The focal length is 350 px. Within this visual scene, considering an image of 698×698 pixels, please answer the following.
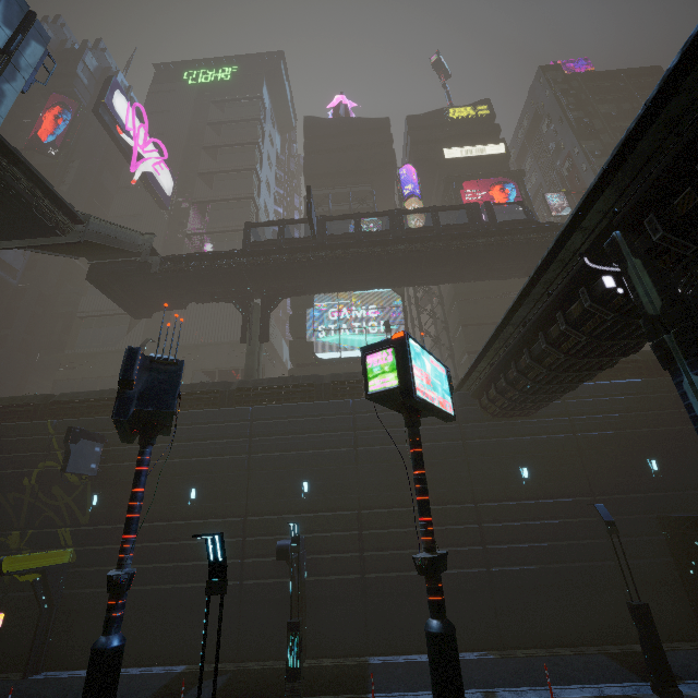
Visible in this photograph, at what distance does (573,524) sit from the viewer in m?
17.2

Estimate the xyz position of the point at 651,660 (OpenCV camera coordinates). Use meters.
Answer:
(9.88, 10.16, 11.39)

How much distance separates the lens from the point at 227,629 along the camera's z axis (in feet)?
54.0

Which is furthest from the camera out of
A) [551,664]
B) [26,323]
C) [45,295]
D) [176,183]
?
[176,183]

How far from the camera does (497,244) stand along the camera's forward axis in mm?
26047

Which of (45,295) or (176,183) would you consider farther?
(176,183)

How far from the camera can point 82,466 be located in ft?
60.2

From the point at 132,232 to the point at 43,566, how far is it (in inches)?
796

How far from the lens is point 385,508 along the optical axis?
60.4 ft

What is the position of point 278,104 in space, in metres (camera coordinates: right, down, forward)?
(-13.84, -48.19, 68.69)

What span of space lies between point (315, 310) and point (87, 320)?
3002cm

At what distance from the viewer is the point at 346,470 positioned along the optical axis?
1912cm

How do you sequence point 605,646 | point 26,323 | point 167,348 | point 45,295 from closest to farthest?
point 605,646
point 167,348
point 26,323
point 45,295

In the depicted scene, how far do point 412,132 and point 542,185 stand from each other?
21750 millimetres

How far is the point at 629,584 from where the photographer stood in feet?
53.3

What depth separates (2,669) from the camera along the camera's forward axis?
16.3m

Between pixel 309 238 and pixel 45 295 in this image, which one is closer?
pixel 309 238

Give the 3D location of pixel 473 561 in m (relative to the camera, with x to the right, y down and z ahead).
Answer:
(6.02, 10.23, 16.83)

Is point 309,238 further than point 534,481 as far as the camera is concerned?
Yes

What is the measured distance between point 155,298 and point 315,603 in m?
25.6

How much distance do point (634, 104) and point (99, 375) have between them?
251ft

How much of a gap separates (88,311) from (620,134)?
69690 millimetres

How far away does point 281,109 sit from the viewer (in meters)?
69.8
